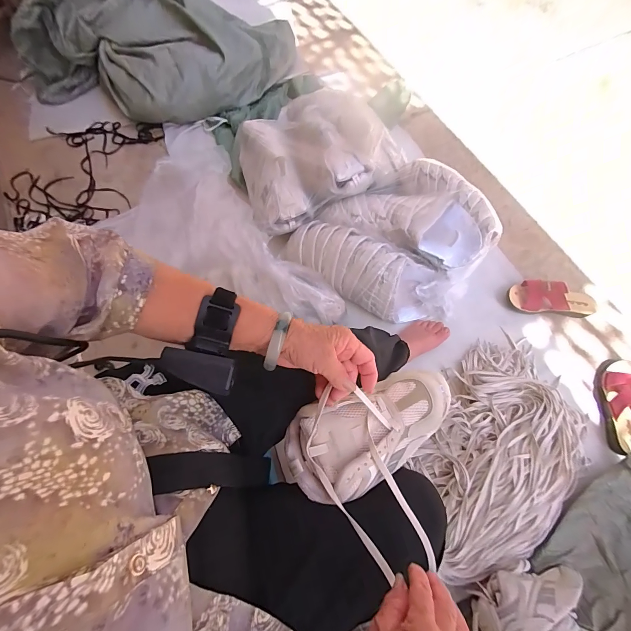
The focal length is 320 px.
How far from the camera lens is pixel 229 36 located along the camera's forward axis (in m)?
1.08

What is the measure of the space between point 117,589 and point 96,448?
75 mm

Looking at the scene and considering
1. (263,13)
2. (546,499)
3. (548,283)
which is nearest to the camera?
(546,499)

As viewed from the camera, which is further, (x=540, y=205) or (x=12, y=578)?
(x=540, y=205)

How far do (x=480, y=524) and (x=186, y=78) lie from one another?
1.43m

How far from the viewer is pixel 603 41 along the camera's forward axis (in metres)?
1.60

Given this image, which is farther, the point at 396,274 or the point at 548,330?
the point at 548,330

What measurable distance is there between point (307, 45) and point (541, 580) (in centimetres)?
180.9

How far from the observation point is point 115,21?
42.00 inches

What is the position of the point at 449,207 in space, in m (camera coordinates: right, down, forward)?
(0.336, -0.270, 0.800)

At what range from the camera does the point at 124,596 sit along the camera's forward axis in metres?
0.17

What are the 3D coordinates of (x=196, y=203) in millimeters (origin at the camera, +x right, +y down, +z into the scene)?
(-290, -273, 777)

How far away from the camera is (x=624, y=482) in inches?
27.91

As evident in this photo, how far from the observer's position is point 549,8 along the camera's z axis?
4.914 ft

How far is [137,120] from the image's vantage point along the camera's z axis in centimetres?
110.7

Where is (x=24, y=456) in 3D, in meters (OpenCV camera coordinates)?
(-0.150, 0.073, 0.165)

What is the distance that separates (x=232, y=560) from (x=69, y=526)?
174mm

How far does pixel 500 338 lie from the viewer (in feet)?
2.77

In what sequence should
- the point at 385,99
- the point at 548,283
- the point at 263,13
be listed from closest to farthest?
the point at 548,283
the point at 385,99
the point at 263,13

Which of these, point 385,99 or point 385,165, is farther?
point 385,99

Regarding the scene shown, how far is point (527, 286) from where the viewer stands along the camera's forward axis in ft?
2.88

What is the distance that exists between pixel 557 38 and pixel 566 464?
2127mm

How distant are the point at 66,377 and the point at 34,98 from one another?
154.8cm
